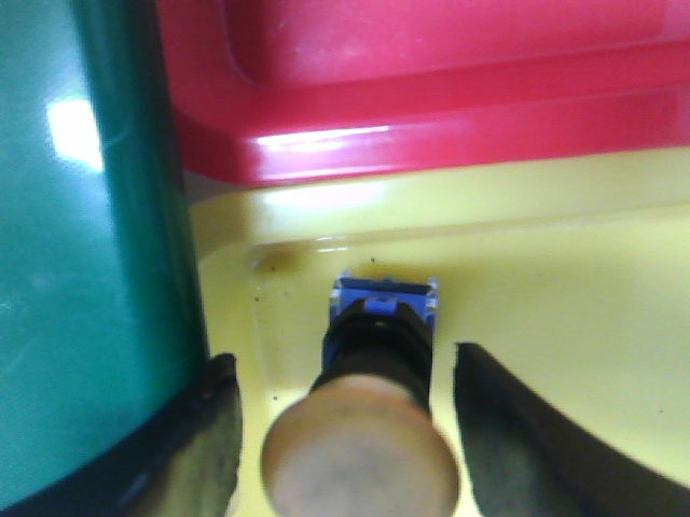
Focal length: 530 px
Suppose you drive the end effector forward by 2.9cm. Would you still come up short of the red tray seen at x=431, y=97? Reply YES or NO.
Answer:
YES
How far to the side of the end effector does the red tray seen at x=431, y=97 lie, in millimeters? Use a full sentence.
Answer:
Centering the tool tip on the red tray seen at x=431, y=97 calls for a sideways translation of 20mm to the right.
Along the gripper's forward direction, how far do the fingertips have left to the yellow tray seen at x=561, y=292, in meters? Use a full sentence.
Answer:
Only counting the approach direction, the yellow tray seen at x=561, y=292 is forward of the fingertip plane by 0.053m.
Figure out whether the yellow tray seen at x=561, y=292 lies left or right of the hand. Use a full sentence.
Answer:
Horizontally, the yellow tray seen at x=561, y=292 is offset from the gripper to the right.
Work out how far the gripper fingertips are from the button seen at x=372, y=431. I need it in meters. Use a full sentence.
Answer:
The Euclidean distance from the gripper fingertips to the button seen at x=372, y=431 is 0.019m.
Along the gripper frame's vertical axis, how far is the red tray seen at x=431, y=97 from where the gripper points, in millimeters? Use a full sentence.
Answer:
The gripper's vertical error to the red tray seen at x=431, y=97, expressed in its own frame, is 58mm up.
